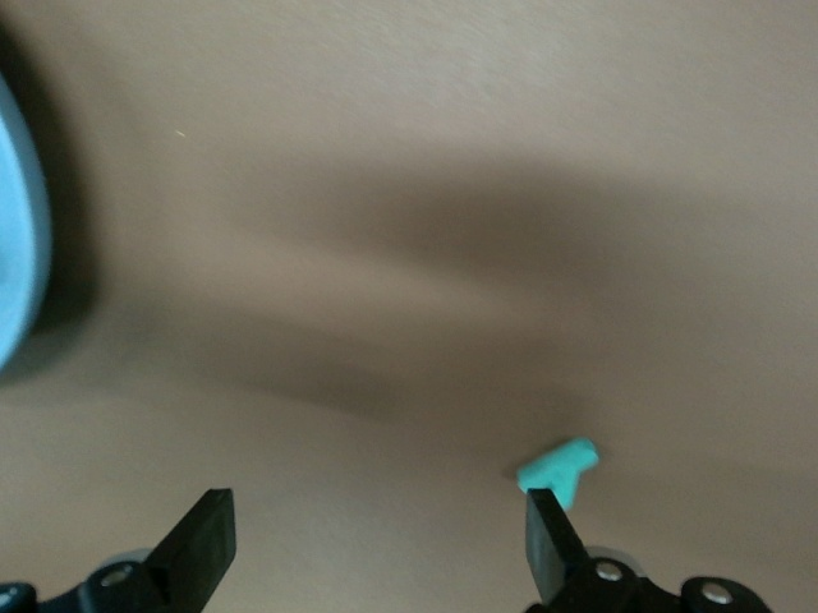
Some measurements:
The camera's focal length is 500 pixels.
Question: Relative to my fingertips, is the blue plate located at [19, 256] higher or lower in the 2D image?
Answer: In the 2D image, the blue plate located at [19, 256] appears higher than the fingertips.

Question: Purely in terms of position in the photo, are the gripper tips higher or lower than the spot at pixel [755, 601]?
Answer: In the photo, the gripper tips appear higher than the spot at pixel [755, 601].

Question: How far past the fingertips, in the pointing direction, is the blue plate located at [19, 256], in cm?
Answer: 3.1 centimeters in the pointing direction.

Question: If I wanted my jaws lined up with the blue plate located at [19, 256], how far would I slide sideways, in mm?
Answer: 141 millimeters to the left to line up with the blue plate located at [19, 256].

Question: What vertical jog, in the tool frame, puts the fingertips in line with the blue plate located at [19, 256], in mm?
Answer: In the gripper frame, the vertical correction needed to align with the blue plate located at [19, 256] is 81 millimeters up.

